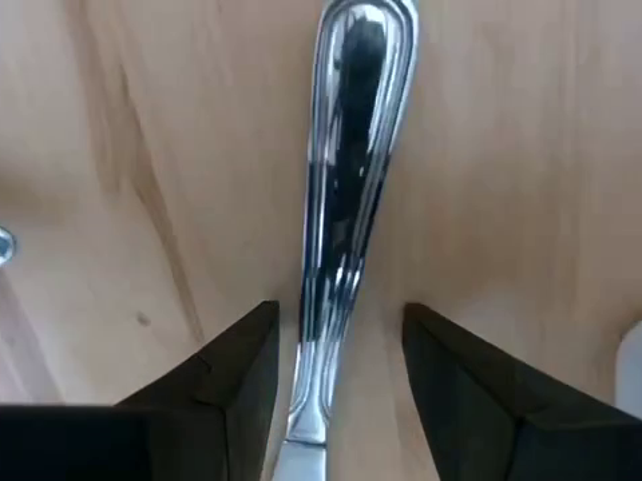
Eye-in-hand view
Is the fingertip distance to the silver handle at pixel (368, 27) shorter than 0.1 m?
Yes

